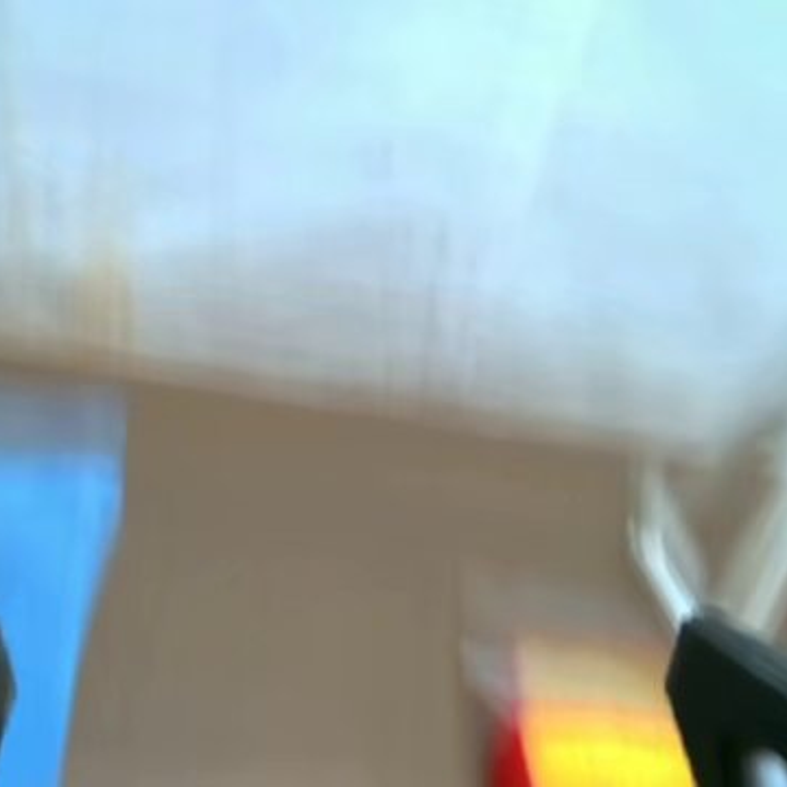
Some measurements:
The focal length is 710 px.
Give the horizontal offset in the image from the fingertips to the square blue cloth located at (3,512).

Left: 9.2 inches

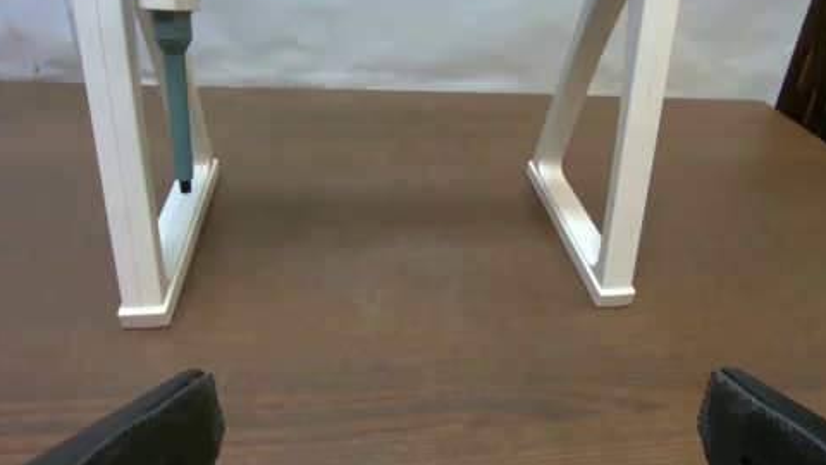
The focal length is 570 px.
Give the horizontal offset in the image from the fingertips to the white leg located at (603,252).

Right: 3.5 inches

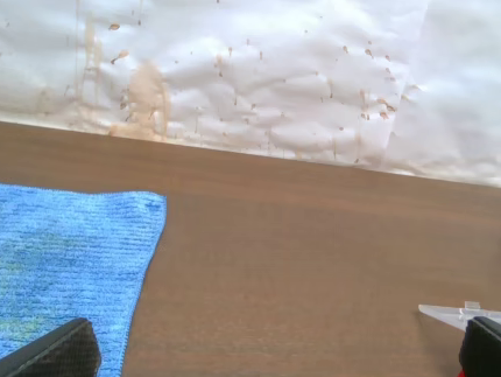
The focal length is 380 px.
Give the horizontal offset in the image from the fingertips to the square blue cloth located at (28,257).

Left: 9.0 inches

